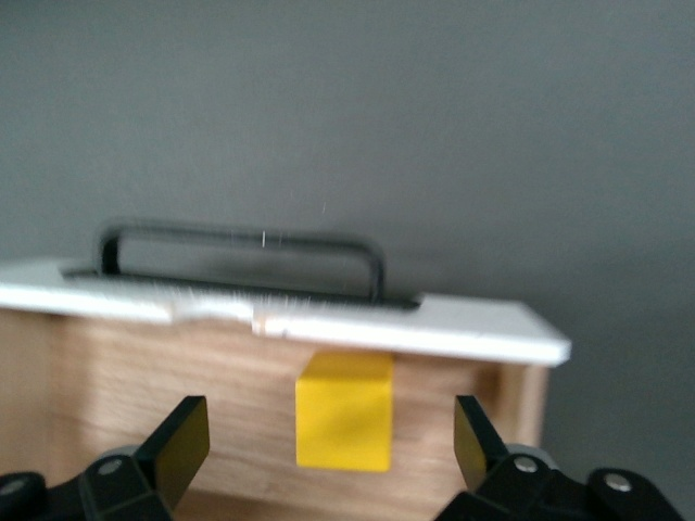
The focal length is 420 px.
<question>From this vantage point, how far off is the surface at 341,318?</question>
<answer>7.9 in from the camera.</answer>
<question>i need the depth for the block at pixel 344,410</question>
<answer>I'd say 8.2 in.</answer>
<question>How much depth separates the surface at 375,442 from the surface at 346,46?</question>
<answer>My estimate is 5.6 in.</answer>
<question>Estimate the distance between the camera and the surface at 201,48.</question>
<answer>Depth: 14.2 in.</answer>
